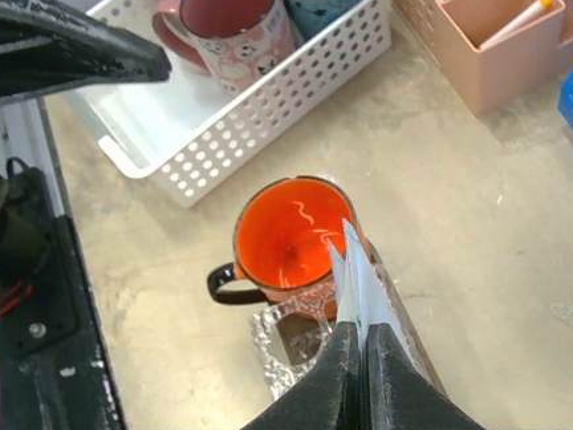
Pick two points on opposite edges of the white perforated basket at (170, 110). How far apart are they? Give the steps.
Physical span ≈ 28.6 cm
Edge pixels: (111, 158), (389, 29)
Span in pixels = √((389 - 111)² + (158 - 29)²) = 306 px
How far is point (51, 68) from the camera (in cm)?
19.3
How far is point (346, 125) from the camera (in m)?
0.564
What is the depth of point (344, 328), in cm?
13.4
